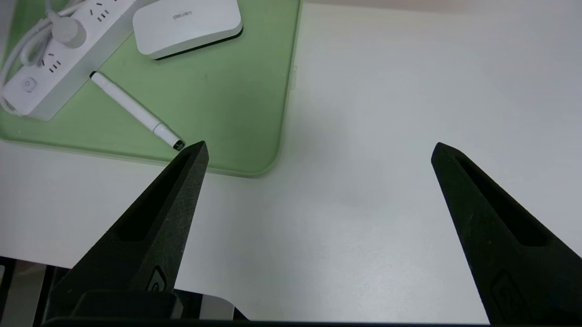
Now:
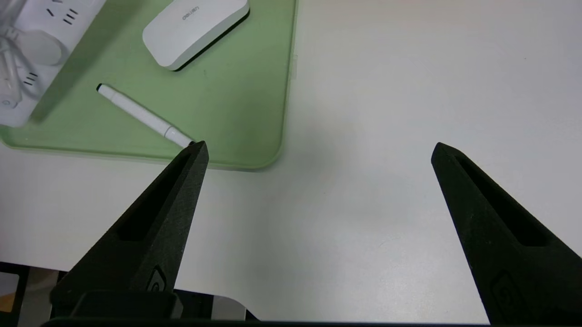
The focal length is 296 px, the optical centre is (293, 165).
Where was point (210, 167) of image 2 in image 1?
[209, 169]
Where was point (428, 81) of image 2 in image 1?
[420, 100]
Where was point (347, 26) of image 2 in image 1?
[346, 40]
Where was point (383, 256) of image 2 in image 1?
[369, 263]
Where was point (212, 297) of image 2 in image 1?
[201, 296]
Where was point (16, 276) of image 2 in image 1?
[3, 267]
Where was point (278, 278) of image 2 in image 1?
[270, 280]
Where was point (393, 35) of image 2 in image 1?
[390, 52]
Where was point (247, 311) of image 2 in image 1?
[236, 311]
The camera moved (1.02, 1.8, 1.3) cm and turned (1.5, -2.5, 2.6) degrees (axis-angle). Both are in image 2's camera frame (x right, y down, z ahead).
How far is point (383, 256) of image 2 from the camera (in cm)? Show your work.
Match in image 1: (369, 263)
Lens distortion: small
Without the rotation = (369, 263) rotated by (-1.5, 2.5, -2.6) degrees = (388, 269)
Disparity in y = 269 - 256 = 13 px
Pixels from centre = 269 - 165 = 104 px
Depth = (focal length × move down - pixels from centre × move ahead) / disparity = (296 × 1.8 - 104 × 1.3) / 13 = (532.8 - 135.2) / 13 = 397.6 / 13 = 30.6 cm
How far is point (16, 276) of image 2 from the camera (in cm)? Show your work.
Match in image 1: (3, 267)
Lens distortion: small
Without the rotation = (3, 267) rotated by (-1.5, 2.5, -2.6) degrees = (30, 284)
Disparity in x = 30 - 16 = 14 px
Pixels from centre = 30 - 293 = -263 px
Depth = (focal length × move right - pixels from centre × move ahead) / disparity = (296 × 1.02 - (-263) × 1.3) / 14 = (301.92 - (-341.9)) / 14 = 643.82 / 14 = 46.0 cm
